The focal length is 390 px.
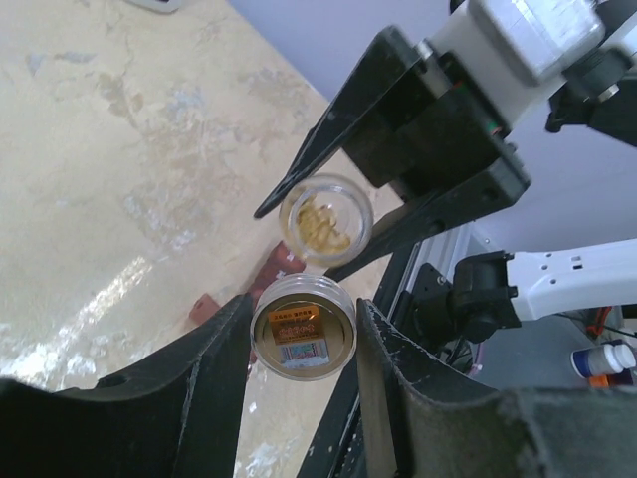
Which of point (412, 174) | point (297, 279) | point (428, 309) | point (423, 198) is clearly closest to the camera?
point (297, 279)

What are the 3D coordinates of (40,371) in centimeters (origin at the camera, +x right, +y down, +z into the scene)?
(-21.2, 9.6, 28.5)

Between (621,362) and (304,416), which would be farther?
(621,362)

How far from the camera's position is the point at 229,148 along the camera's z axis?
1.579 ft

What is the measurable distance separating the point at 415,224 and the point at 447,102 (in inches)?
2.49

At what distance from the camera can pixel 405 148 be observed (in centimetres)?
22.2

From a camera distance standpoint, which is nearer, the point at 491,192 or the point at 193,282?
the point at 491,192

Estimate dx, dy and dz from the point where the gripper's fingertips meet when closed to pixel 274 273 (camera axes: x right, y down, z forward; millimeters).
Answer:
(-46, 9, 266)

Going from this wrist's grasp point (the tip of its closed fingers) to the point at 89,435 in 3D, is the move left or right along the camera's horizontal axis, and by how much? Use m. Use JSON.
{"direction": "left", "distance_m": 0.020}

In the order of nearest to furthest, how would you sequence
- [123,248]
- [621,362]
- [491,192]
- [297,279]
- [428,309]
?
1. [297,279]
2. [491,192]
3. [123,248]
4. [428,309]
5. [621,362]

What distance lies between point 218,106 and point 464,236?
47.3 centimetres

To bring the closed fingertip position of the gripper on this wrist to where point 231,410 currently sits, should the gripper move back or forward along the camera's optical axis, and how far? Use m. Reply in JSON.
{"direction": "back", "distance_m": 0.046}

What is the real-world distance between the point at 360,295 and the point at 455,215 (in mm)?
318

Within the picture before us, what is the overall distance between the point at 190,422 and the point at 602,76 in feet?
0.547

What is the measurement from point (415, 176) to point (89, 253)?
0.286 metres

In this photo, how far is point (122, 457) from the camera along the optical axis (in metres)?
0.053

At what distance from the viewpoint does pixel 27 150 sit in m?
0.344

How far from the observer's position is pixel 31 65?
380mm

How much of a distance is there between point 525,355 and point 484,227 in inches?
9.46

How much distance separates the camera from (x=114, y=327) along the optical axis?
0.326m

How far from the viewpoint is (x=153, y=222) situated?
38.5cm

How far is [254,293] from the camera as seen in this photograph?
39.2cm

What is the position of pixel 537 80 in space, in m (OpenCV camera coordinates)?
(0.076, -0.058, 0.138)

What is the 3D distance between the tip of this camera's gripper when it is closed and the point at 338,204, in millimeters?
56

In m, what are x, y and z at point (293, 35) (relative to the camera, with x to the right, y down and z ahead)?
(-0.053, -0.347, 0.647)

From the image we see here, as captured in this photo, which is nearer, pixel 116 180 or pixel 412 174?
pixel 412 174

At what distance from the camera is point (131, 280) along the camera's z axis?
0.350 m
